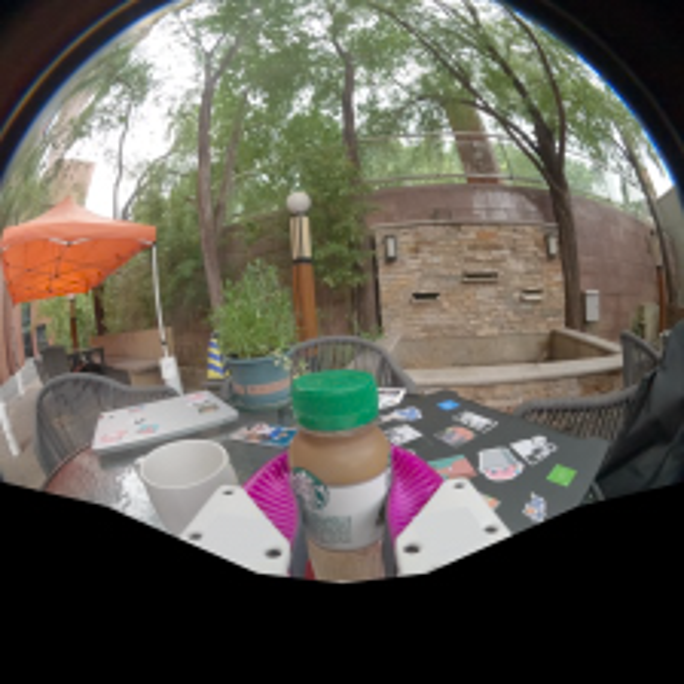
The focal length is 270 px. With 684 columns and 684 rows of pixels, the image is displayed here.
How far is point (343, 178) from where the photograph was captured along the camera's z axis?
245.7 centimetres

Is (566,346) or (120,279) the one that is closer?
(566,346)

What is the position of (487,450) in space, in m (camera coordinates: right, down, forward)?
(0.173, 0.131, 0.264)

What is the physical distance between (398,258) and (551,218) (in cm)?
233.8

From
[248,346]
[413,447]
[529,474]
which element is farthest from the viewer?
[248,346]

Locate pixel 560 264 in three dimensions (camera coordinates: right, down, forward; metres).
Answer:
(2.905, -1.015, 2.512)

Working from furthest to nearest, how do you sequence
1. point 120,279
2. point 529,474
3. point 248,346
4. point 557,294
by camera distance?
point 120,279, point 557,294, point 248,346, point 529,474

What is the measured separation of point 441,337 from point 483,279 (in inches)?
35.95

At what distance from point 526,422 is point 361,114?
381.9 cm

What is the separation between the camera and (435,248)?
2970mm

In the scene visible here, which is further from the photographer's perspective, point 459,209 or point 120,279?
point 120,279

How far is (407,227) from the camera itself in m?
3.000

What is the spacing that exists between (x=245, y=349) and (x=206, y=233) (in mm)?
3060

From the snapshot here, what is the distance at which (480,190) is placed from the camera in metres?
2.654

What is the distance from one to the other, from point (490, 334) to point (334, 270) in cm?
205.7

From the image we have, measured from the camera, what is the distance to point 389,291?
10.537 ft

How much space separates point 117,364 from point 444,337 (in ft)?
14.852

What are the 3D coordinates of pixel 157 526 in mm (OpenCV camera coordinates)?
(-197, 199, 172)

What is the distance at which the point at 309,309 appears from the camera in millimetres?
2560

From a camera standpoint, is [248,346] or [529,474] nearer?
[529,474]

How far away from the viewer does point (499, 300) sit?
2.877 metres

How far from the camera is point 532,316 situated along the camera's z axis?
109.19 inches

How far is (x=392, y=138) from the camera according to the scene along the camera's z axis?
2.649 m
